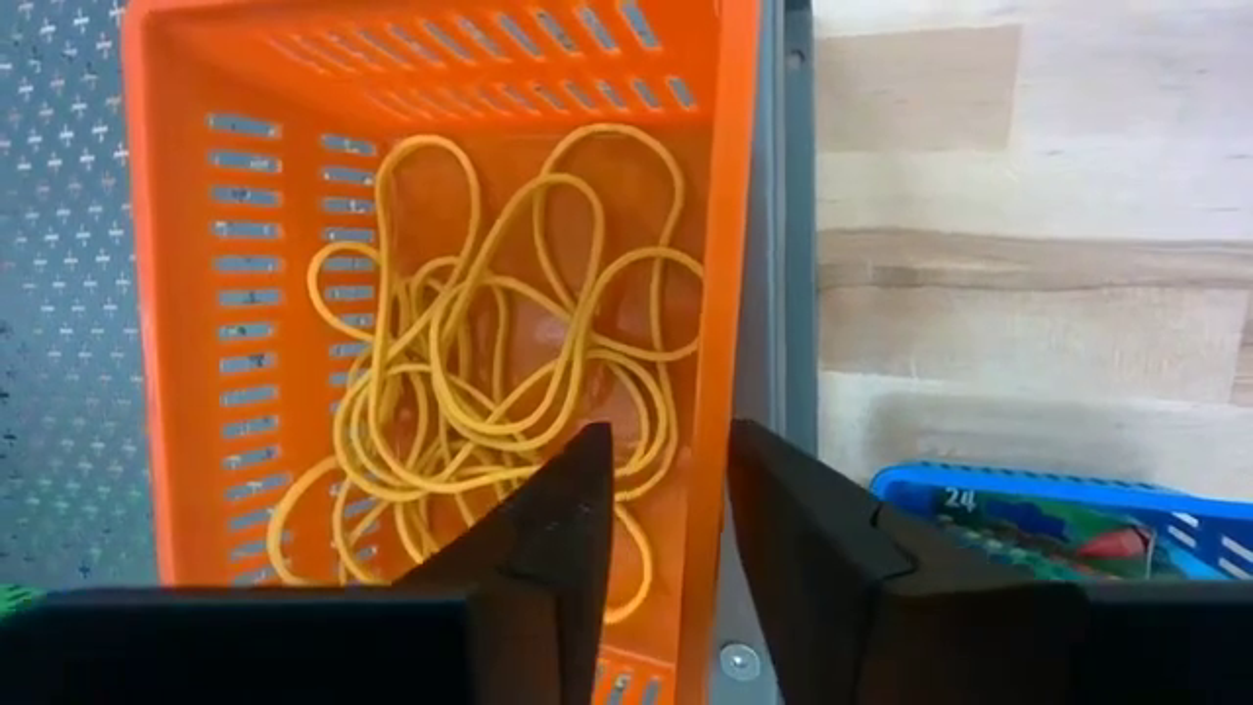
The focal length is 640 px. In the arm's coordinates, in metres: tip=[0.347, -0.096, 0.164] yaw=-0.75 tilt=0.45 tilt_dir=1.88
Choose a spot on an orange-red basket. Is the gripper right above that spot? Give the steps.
Orange-red basket: pixel (280, 87)
Where the gripper would land: (808, 337)
Offset right in the image ≈ -0.113 m
Offset up in the image ≈ 0.077 m
Image right, in the arm's axes = (cos(yaw), sin(yaw)) = (cos(-0.75), sin(-0.75)) = (0.732, -0.682)
Image up, in the arm's axes = (-sin(yaw), cos(yaw)) = (0.682, 0.732)
Move = offset right * image right + offset up * image up = -0.113 * (0.732, -0.682) + 0.077 * (0.682, 0.732) = (-0.030, 0.133) m
New position = tip + move = (0.347, -0.096) + (-0.030, 0.133) = (0.317, 0.037) m
Length of the move = sqrt((-0.030)^2 + 0.133^2) = 0.136 m
Lined up (within 0.02 m)? 0.136 >= 0.02, so no
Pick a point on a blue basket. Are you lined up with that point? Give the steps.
Blue basket: pixel (1203, 525)
Where the gripper would land: (808, 337)
Offset right in the image ≈ 0.120 m
Offset up in the image ≈ -0.044 m
Image right, in the arm's axes = (cos(yaw), sin(yaw)) = (cos(-0.75), sin(-0.75)) = (0.732, -0.682)
Image up, in the arm's axes = (-sin(yaw), cos(yaw)) = (0.682, 0.732)
Move = offset right * image right + offset up * image up = 0.120 * (0.732, -0.682) + (-0.044) * (0.682, 0.732) = (0.058, -0.114) m
New position = tip + move = (0.347, -0.096) + (0.058, -0.114) = (0.405, -0.210) m
Length of the move = sqrt(0.058^2 + (-0.114)^2) = 0.128 m
Lined up (within 0.02 m)? 0.128 >= 0.02, so no
